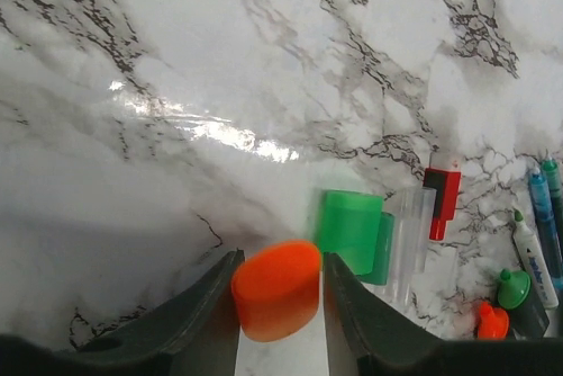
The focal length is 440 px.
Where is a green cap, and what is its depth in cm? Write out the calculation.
Location: (515, 286)
Opposite edges: (511, 308), (516, 271)
Size in pixels = √((516 − 511)² + (308 − 271)²) = 37 px
Real size ≈ 2.3 cm
Depth = focal length × real size ÷ size in pixels = 440 × 2.3 ÷ 37 = 27.4 cm
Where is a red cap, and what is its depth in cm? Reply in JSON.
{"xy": [495, 318], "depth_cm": 25.9}
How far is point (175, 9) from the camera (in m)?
0.122
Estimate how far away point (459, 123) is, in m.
0.216
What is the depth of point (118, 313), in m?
0.131
